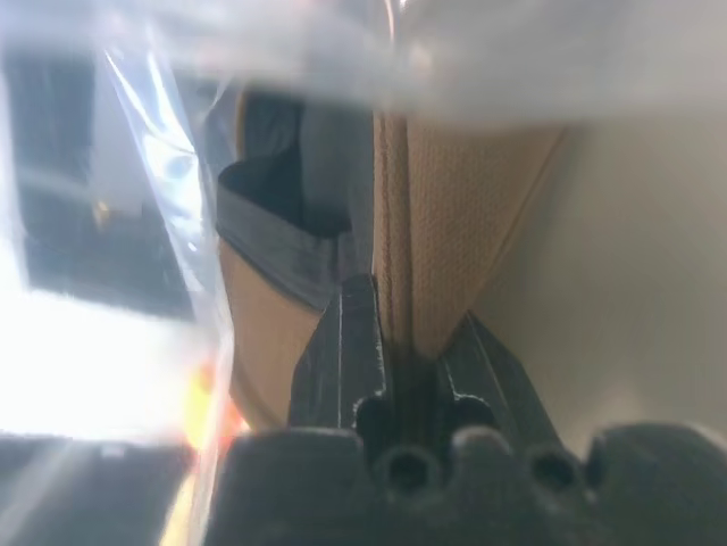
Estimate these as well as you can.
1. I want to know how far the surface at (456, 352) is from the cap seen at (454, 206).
My estimate is 2.2 cm.
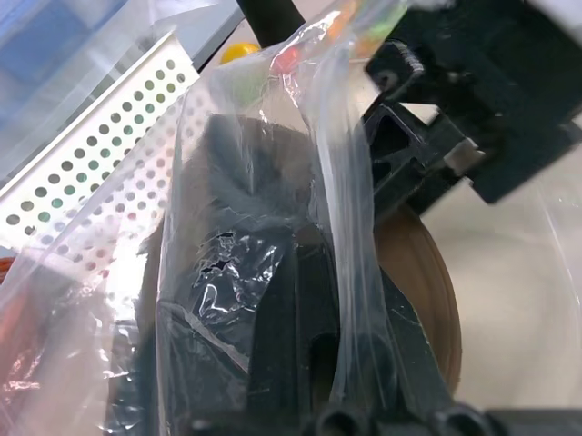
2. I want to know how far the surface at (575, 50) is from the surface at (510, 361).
My estimate is 13.4 cm.
